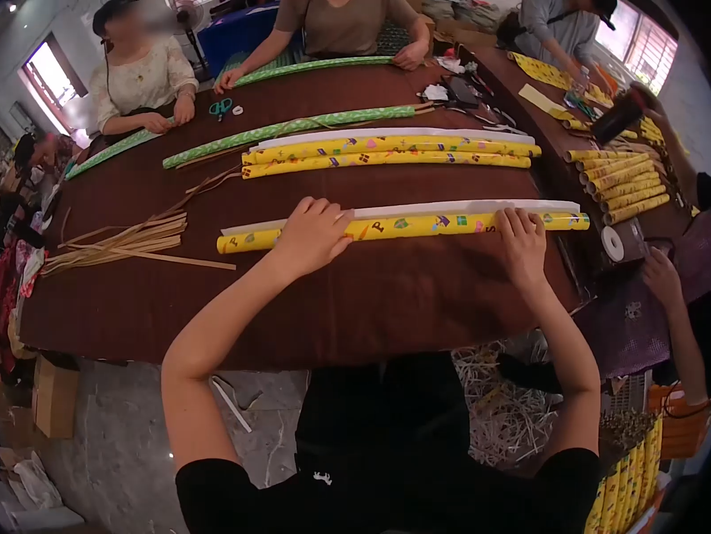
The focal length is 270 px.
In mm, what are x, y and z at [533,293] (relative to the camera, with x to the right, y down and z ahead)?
(269, 39, 345)

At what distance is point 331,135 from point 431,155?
0.222 metres

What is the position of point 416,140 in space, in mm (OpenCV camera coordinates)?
(137, -272, 539)

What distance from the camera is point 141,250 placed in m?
0.499

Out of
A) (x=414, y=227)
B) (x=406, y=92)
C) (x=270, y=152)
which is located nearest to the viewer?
(x=414, y=227)

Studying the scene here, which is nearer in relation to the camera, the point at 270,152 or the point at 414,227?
the point at 414,227

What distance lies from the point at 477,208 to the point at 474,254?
10.3 cm

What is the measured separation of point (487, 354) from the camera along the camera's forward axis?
108.5cm

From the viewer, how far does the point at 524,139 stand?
542 mm

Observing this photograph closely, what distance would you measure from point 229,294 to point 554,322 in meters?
0.460

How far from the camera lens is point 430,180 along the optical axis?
0.544 meters

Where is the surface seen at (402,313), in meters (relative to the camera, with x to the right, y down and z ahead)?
(0.081, 0.079, 0.455)

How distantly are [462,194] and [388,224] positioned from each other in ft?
0.685

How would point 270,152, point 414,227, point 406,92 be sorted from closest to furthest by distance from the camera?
point 414,227, point 270,152, point 406,92

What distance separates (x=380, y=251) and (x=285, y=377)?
86.2 centimetres

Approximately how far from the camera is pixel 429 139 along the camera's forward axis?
53.9 cm

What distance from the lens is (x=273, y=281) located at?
0.348m

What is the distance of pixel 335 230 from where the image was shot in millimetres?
380

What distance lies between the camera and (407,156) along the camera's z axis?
21.75 inches

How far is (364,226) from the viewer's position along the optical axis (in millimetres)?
434

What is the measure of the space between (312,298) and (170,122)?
0.774m
